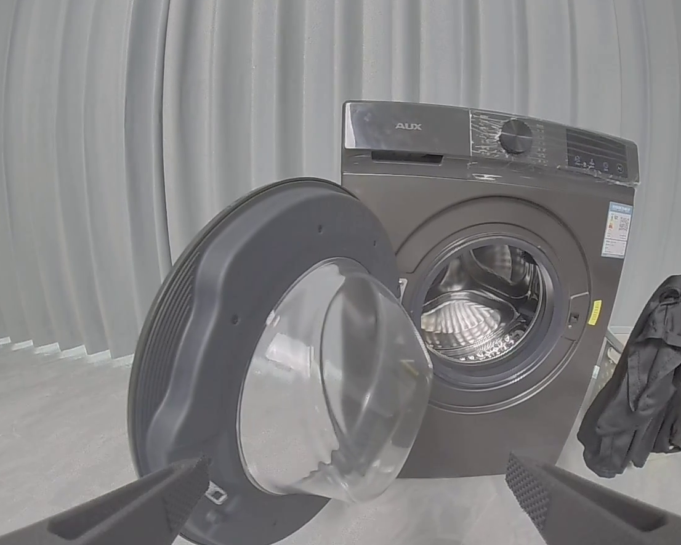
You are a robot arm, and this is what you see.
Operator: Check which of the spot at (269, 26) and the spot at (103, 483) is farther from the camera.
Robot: Measured from the camera, the farther of the spot at (269, 26) and the spot at (103, 483) is the spot at (269, 26).
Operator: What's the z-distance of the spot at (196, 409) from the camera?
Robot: From where the picture was taken, the spot at (196, 409) is about 0.214 m away.
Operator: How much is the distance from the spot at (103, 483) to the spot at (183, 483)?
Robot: Measured point to point, the spot at (103, 483) and the spot at (183, 483) are 0.959 m apart.
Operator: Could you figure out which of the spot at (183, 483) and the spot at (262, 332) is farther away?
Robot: When the spot at (183, 483) and the spot at (262, 332) are compared by camera distance, the farther is the spot at (262, 332).
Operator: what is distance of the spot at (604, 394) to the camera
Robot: The spot at (604, 394) has a depth from the camera of 0.394 m.
